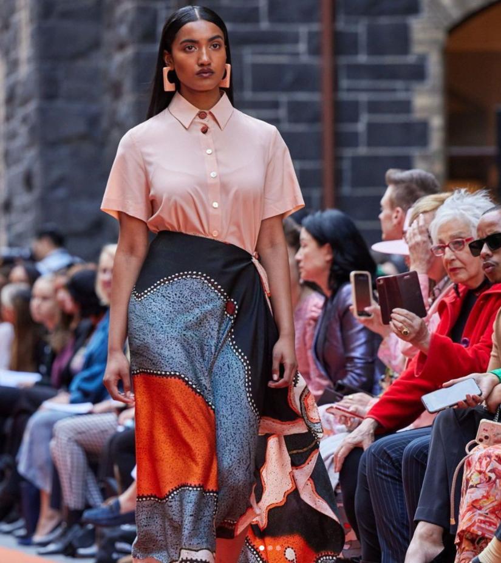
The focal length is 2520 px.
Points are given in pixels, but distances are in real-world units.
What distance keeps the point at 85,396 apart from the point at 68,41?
1036 cm

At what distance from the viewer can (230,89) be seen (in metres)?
8.79

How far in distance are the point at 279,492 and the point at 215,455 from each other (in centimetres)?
48

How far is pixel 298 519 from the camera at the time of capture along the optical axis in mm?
8659

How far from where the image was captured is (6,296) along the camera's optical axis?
18193mm

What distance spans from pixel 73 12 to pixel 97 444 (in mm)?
10833

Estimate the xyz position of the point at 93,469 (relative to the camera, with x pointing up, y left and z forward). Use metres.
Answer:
(-1.12, 0.94, 15.02)

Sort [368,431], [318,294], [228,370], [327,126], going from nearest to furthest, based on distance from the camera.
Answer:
[228,370] < [368,431] < [318,294] < [327,126]

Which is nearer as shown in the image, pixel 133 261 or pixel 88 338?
pixel 133 261

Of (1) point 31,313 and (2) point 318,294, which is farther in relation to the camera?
(1) point 31,313

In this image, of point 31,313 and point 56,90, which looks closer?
point 31,313

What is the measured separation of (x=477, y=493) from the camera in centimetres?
801

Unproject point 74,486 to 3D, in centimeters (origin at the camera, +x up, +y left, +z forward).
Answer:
(-120, 103, 1470)

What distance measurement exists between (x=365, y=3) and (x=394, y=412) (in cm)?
1161

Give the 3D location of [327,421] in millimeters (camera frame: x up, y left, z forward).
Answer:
(-620, -340, 11171)

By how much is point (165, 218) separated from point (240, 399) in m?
0.65

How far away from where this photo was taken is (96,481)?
49.1 feet

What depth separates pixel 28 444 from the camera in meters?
15.7

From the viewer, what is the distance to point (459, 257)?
978cm

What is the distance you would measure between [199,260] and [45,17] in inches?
674

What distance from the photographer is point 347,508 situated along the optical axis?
10193 millimetres

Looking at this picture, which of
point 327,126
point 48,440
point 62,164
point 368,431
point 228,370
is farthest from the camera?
point 62,164

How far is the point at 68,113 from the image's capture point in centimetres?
2531
